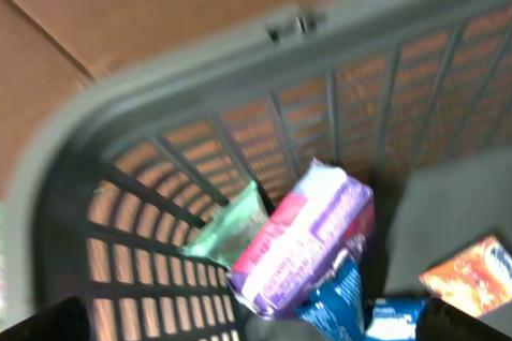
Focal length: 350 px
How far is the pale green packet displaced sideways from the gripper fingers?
0.022 m to the left
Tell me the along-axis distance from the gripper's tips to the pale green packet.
0.182 m
